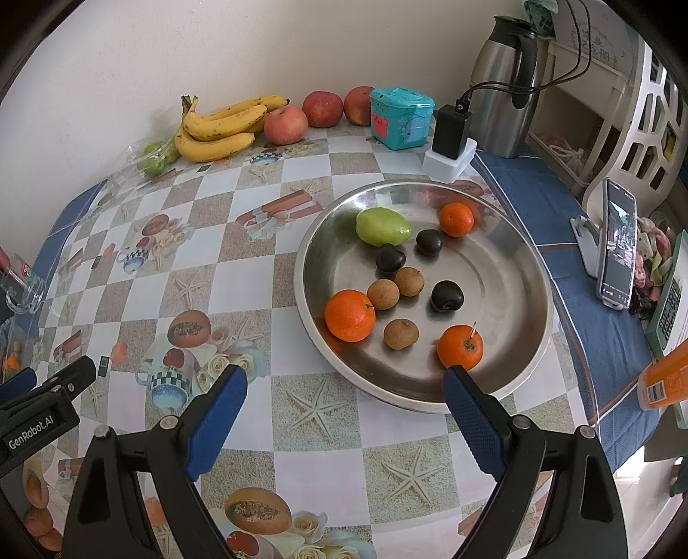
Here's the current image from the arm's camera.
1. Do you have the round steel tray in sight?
Yep.
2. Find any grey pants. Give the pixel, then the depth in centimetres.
I can't see the grey pants here.
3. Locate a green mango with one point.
x=382, y=226
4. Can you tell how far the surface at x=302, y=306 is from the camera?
19.5 cm.
